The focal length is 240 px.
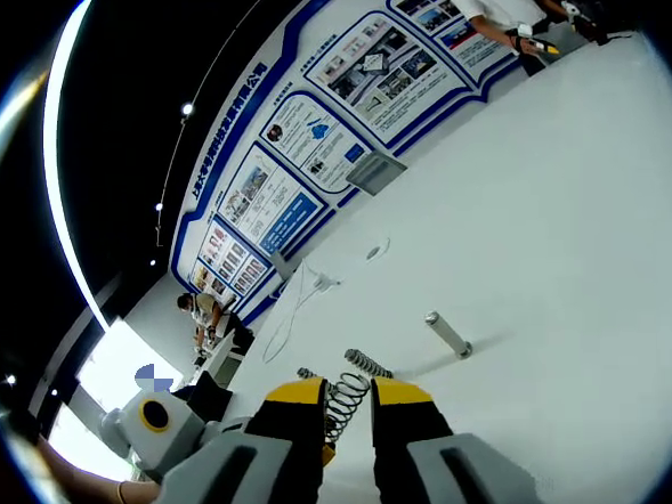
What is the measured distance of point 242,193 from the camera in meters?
2.675

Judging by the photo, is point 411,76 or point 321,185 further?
point 321,185

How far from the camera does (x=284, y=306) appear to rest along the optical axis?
917 mm

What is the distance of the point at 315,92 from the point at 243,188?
54.21 inches

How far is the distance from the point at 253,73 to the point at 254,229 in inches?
74.37

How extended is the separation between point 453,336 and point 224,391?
0.752 m

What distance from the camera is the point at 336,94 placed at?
1.812 meters

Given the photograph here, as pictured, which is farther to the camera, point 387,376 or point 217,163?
point 217,163

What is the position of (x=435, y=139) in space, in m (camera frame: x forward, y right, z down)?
(1.817, 0.852, -1.003)

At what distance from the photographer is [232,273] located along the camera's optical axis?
355.2 centimetres

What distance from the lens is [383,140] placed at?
6.429 ft

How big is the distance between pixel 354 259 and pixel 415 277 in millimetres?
309

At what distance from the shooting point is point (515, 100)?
1.677ft

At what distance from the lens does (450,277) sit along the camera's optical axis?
0.877ft

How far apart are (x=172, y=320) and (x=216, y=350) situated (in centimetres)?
260.4

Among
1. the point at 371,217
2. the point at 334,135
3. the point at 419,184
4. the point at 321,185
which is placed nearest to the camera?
the point at 419,184

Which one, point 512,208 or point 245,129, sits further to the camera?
point 245,129

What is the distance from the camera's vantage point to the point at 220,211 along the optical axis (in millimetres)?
2913

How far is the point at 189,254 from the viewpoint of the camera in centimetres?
364.4

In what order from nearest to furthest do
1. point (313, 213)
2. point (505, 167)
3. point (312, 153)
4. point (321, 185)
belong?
1. point (505, 167)
2. point (312, 153)
3. point (321, 185)
4. point (313, 213)

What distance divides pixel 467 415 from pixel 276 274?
3.294 meters

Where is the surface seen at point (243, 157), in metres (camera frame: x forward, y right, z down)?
(2.400, -1.036, -1.057)

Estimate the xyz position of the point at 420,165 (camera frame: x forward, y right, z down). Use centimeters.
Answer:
(84.7, 32.1, -33.8)
